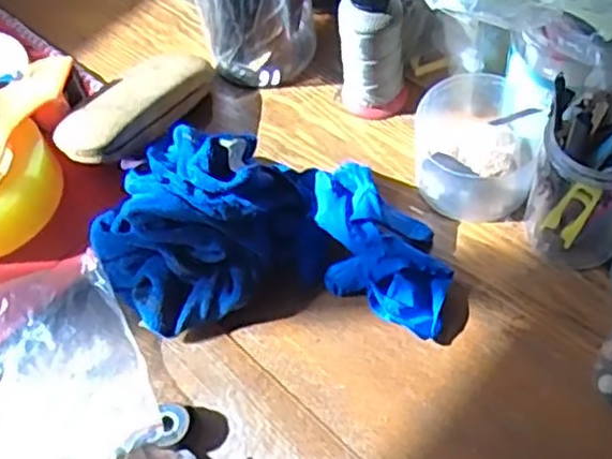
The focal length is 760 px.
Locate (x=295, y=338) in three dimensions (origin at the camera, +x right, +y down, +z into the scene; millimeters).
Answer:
(-8, 78, 544)

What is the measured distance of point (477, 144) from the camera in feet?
1.90

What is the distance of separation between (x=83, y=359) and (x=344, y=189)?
219mm

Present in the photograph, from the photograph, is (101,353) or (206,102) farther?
(206,102)

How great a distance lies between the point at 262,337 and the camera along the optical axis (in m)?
0.55

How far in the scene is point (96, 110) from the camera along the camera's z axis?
59.3 cm

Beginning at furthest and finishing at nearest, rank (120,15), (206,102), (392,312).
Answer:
(120,15) > (206,102) > (392,312)

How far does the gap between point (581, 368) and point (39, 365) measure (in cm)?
37.2

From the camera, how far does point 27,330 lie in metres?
0.53

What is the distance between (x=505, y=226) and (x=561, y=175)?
0.10m

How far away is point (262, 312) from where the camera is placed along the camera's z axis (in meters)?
0.55

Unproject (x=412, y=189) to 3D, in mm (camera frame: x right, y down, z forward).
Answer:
(85, -32, 607)

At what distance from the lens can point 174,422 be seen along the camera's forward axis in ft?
1.63

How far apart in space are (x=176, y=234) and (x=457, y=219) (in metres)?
0.22

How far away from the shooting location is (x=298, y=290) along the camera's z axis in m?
0.56

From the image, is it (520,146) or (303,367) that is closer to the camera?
(303,367)

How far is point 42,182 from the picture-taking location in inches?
22.87

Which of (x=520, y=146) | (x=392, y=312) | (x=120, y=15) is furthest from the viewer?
(x=120, y=15)

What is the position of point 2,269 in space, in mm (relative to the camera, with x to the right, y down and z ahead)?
(-230, 30, 586)

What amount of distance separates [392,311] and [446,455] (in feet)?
0.33

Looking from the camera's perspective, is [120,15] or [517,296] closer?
[517,296]

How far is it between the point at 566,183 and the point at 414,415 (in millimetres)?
183

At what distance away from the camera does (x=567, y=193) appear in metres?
0.49
